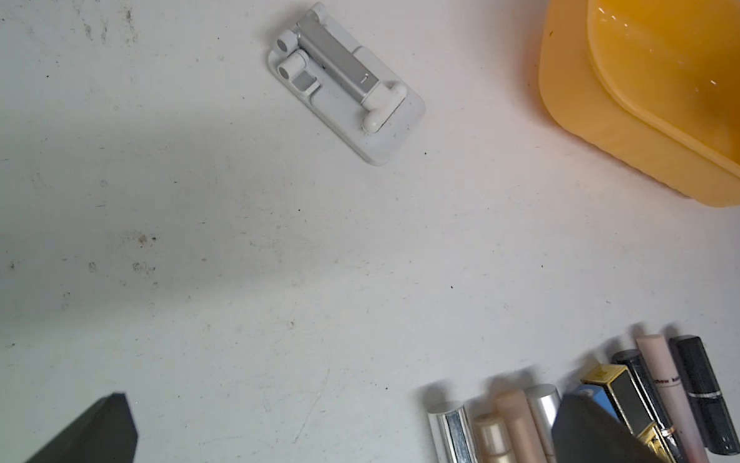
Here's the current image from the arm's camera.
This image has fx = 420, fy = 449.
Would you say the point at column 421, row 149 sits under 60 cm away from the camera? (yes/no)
yes
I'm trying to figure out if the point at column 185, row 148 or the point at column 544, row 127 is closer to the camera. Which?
the point at column 185, row 148
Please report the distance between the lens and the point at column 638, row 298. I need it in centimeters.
about 35.2 cm
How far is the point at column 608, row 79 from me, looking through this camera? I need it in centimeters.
about 27.6 cm
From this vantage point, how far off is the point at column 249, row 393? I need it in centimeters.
about 24.3 cm
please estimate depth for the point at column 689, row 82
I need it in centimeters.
about 42.6 cm
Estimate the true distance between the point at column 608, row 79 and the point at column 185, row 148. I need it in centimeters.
about 28.0 cm
